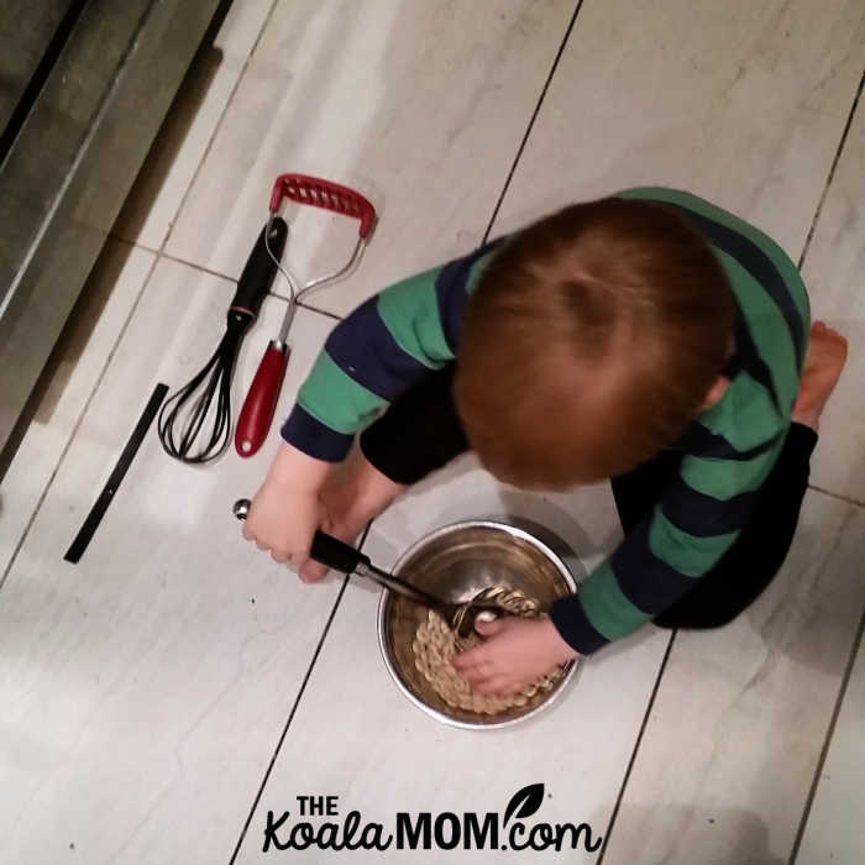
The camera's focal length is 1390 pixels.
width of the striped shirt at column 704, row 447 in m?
0.35 m.

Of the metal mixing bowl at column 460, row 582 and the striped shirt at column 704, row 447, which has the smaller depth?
The striped shirt.

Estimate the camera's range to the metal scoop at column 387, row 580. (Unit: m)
1.22 m.

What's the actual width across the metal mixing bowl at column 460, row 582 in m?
0.19 m.

